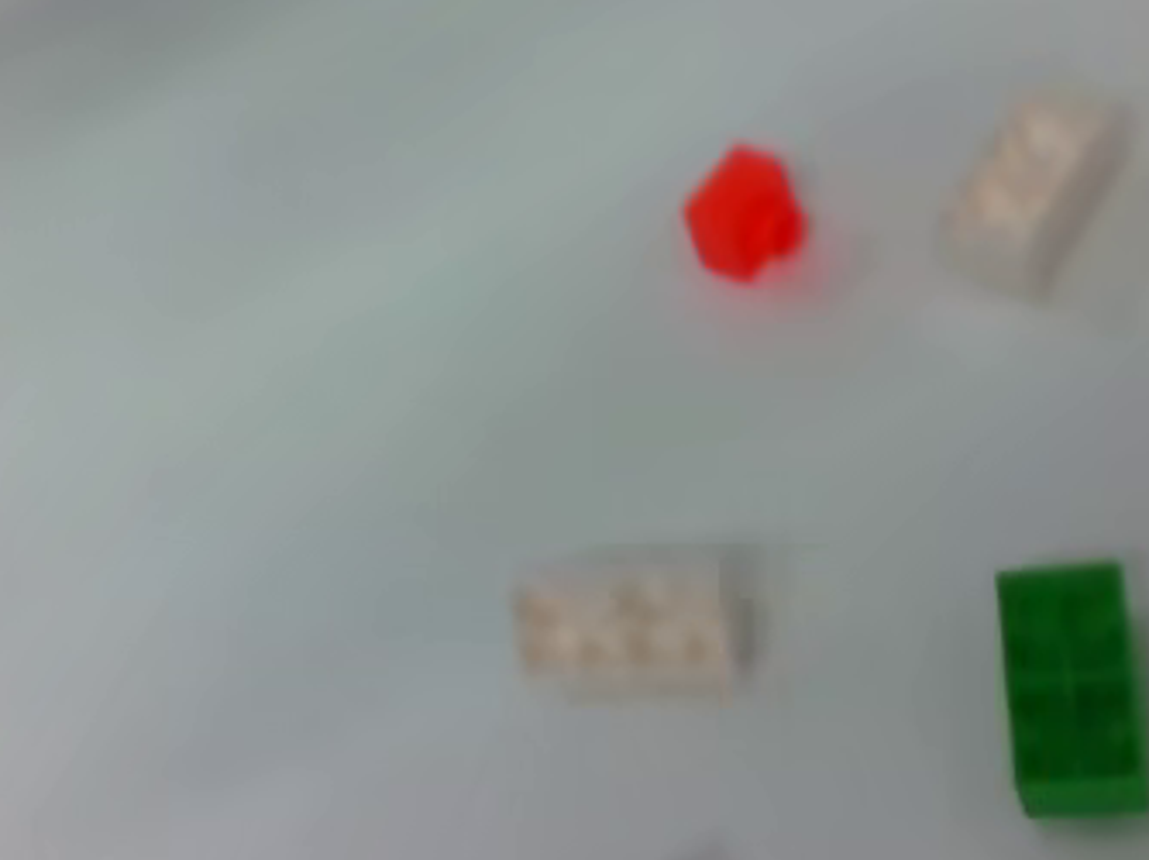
If the green block at pixel (x=1075, y=686) and the small red block at pixel (x=744, y=215) traded places, would the green block at pixel (x=1075, y=686) end up to the left or right of the small red block at pixel (x=744, y=215)?
A. left
B. right
A
In this photo, which edge of the small red block at pixel (x=744, y=215) faces toward the green block at pixel (x=1075, y=686): left or right?
A. right
B. left
A
